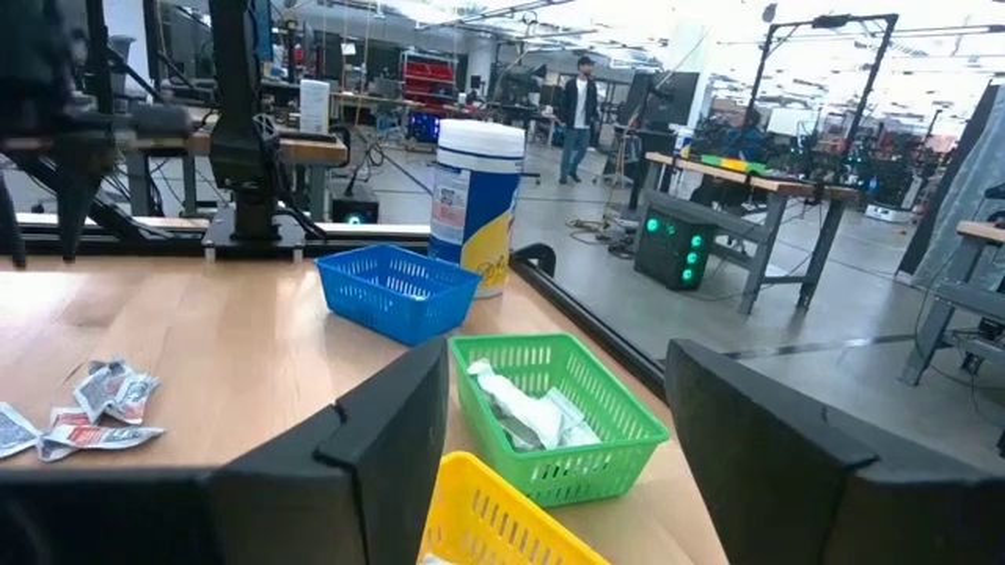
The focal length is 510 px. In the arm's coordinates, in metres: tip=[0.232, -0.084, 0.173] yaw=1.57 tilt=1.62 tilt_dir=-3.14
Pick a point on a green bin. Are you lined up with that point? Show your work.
Green bin: pixel (562, 476)
Spot straight below the gripper: below the image
Gap right in the image: about 0.054 m
Gap up in the image: about 0.183 m
Image right, in the arm's axes = (cos(yaw), sin(yaw)) = (cos(1.57), sin(1.57)) = (0.001, 1.000)
Image up, in the arm's axes = (-sin(yaw), cos(yaw)) = (-1.000, 0.001)
Move = gap right * image right + gap up * image up = 0.054 * (0.001, 1.000) + 0.183 * (-1.000, 0.001) = (-0.183, 0.054) m
Goal = tip + move = (0.232, -0.084) + (-0.183, 0.054) = (0.049, -0.030) m
Distance to move = sqrt((-0.183)^2 + 0.054^2) = 0.191 m
Lined up (within 0.02 m)? 0.191 >= 0.02, so no
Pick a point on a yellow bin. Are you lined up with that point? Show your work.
Yellow bin: pixel (490, 526)
Spot straight below the gripper: below the image
Gap right in the image: about 0.006 m
Gap up in the image: about 0.119 m
Image right, in the arm's axes = (cos(yaw), sin(yaw)) = (cos(1.57), sin(1.57)) = (0.001, 1.000)
Image up, in the arm's axes = (-sin(yaw), cos(yaw)) = (-1.000, 0.001)
Move = gap right * image right + gap up * image up = 0.006 * (0.001, 1.000) + 0.119 * (-1.000, 0.001) = (-0.119, 0.006) m
Goal = tip + move = (0.232, -0.084) + (-0.119, 0.006) = (0.113, -0.078) m
Distance to move = sqrt((-0.119)^2 + 0.006^2) = 0.119 m
Lined up (within 0.02 m)? 0.119 >= 0.02, so no
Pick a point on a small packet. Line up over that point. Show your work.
Small packet: pixel (74, 437)
Spot straight below the gripper: below the image
Gap right in the image: about -0.273 m
Gap up in the image: about 0.195 m
Image right, in the arm's axes = (cos(yaw), sin(yaw)) = (cos(1.57), sin(1.57)) = (0.001, 1.000)
Image up, in the arm's axes = (-sin(yaw), cos(yaw)) = (-1.000, 0.001)
Move = gap right * image right + gap up * image up = -0.273 * (0.001, 1.000) + 0.195 * (-1.000, 0.001) = (-0.195, -0.273) m
Goal = tip + move = (0.232, -0.084) + (-0.195, -0.273) = (0.037, -0.357) m
Distance to move = sqrt((-0.195)^2 + (-0.273)^2) = 0.335 m
Lined up to begin with (within 0.02 m)? 0.335 >= 0.02, so no
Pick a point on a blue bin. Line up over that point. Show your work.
Blue bin: pixel (402, 300)
Spot straight below the gripper: below the image
Gap right in the image: about -0.092 m
Gap up in the image: about 0.384 m
Image right, in the arm's axes = (cos(yaw), sin(yaw)) = (cos(1.57), sin(1.57)) = (0.001, 1.000)
Image up, in the arm's axes = (-sin(yaw), cos(yaw)) = (-1.000, 0.001)
Move = gap right * image right + gap up * image up = -0.092 * (0.001, 1.000) + 0.384 * (-1.000, 0.001) = (-0.384, -0.092) m
Goal = tip + move = (0.232, -0.084) + (-0.384, -0.092) = (-0.152, -0.176) m
Distance to move = sqrt((-0.384)^2 + (-0.092)^2) = 0.395 m
Lined up to begin with (within 0.02 m)? 0.395 >= 0.02, so no
